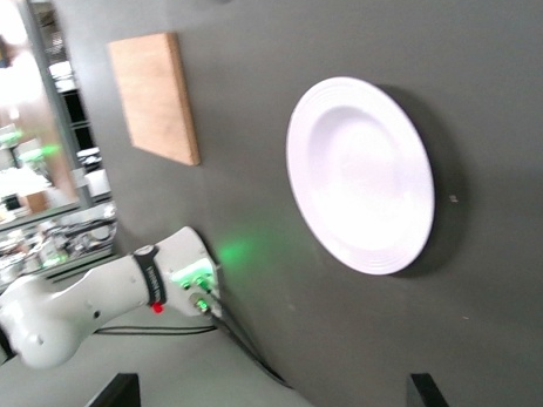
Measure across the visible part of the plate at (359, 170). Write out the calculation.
Actual size ≈ 21.3 cm
Opposite edges: (315, 85), (405, 265)
Size in the image = √((405 - 315)² + (265 - 85)²) = 201 px
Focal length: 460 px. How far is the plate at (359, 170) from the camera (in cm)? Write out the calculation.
Distance = focal length · actual size / size in the image = 460 · 21.3 / 201 = 48.7 cm
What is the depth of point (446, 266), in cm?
46.8
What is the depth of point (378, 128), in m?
0.451
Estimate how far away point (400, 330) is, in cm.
55.6
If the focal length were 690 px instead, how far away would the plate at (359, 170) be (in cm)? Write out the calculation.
Distance = focal length · actual size / size in the image = 690 · 21.3 / 201 = 73.1 cm
